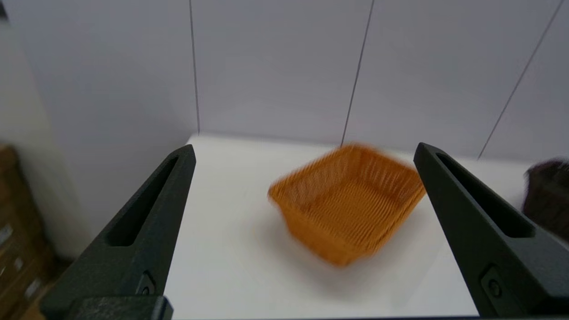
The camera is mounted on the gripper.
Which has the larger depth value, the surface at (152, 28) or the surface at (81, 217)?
The surface at (81, 217)
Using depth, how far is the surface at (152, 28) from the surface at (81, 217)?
76.9 cm
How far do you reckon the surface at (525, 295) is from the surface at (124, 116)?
87.5 cm
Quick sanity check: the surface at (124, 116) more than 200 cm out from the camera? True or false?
False
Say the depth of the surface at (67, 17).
64.6 cm
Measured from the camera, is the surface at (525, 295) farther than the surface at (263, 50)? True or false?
False
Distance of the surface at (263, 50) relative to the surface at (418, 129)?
48.4 cm
